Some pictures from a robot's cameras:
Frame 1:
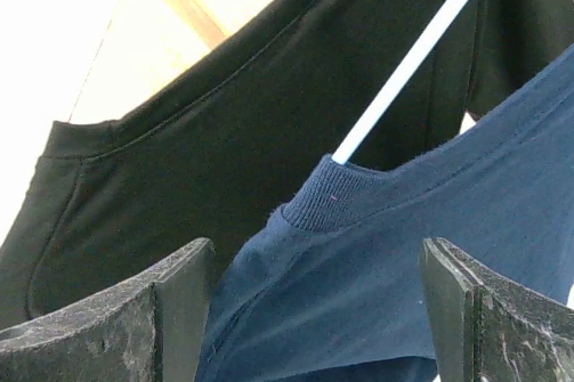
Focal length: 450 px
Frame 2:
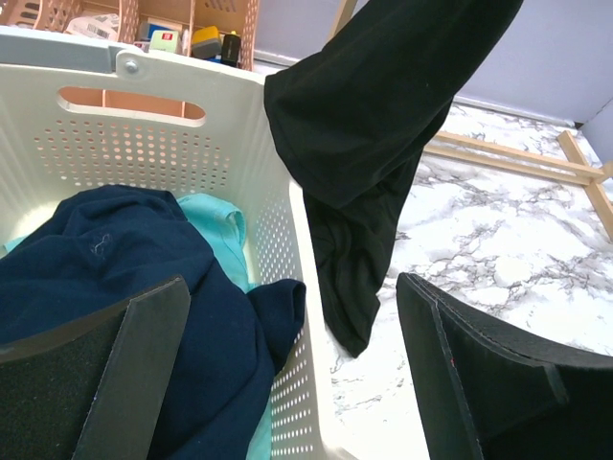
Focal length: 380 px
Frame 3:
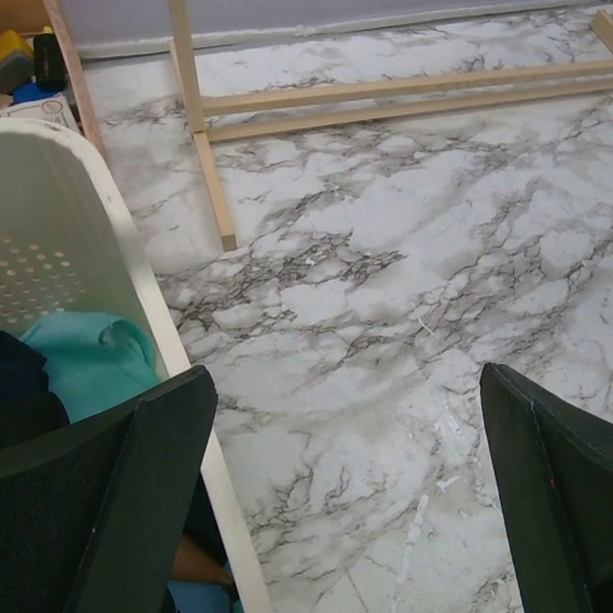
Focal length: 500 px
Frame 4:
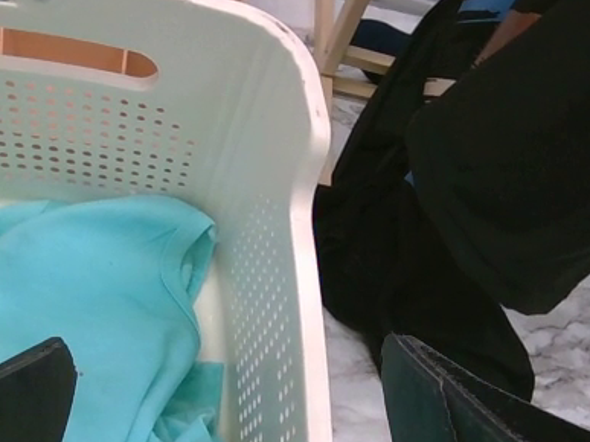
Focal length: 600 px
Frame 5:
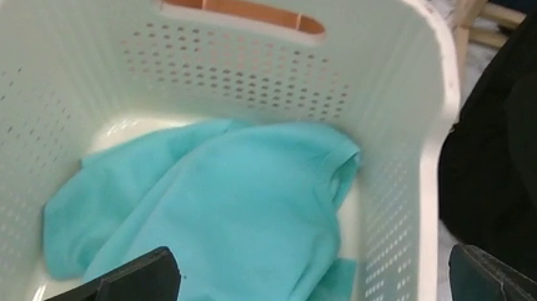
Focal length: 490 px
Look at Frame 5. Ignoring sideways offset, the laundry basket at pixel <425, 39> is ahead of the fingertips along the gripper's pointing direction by 17.7 cm.
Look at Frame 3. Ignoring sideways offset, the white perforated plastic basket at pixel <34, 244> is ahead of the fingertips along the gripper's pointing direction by 14.5 cm.
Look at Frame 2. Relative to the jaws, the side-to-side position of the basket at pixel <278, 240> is 2.0 cm to the left.
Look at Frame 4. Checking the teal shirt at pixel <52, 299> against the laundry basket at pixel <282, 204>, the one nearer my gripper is the laundry basket.
